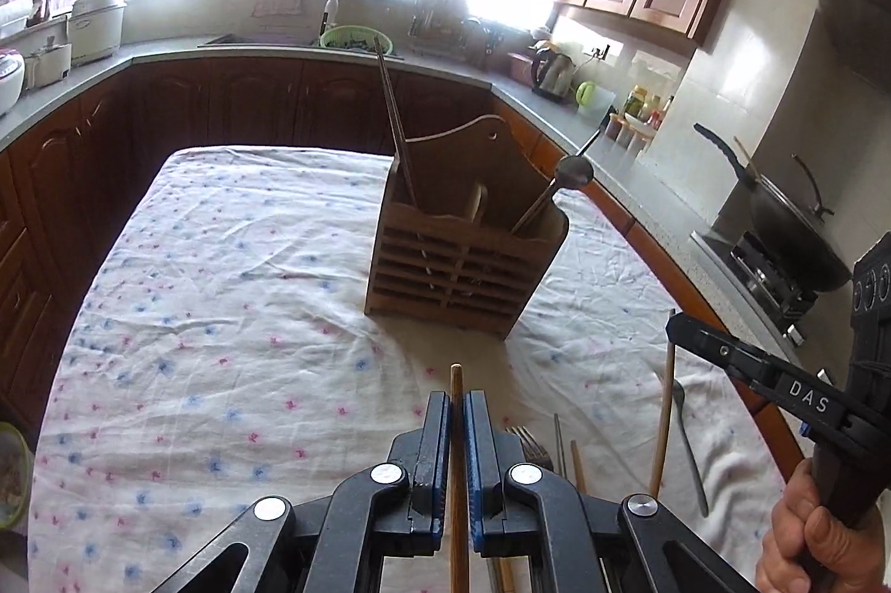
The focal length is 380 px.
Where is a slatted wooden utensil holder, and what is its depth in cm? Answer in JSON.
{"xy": [448, 261], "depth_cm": 30.8}
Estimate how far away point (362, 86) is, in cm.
118.3
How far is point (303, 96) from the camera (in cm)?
114.7
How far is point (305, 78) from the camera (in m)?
1.10
